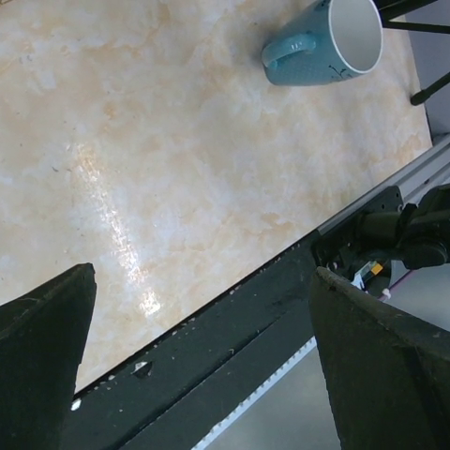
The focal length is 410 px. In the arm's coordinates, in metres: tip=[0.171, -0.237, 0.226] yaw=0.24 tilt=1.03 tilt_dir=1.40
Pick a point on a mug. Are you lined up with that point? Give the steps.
Mug: pixel (322, 51)
Spot straight below the gripper: (51, 255)
Error right in the image ≈ 0.214 m
Error up in the image ≈ 0.186 m
Image right, in the arm's axes = (cos(yaw), sin(yaw)) = (cos(0.24), sin(0.24)) = (0.971, 0.238)
Image up, in the arm's axes = (-sin(yaw), cos(yaw)) = (-0.238, 0.971)
Move = error right * image right + error up * image up = 0.214 * (0.971, 0.238) + 0.186 * (-0.238, 0.971) = (0.164, 0.232) m
Goal = tip + move = (0.171, -0.237) + (0.164, 0.232) = (0.335, -0.005) m
Distance to move = sqrt(0.164^2 + 0.232^2) = 0.284 m
Lined up (within 0.02 m)? 0.284 >= 0.02, so no
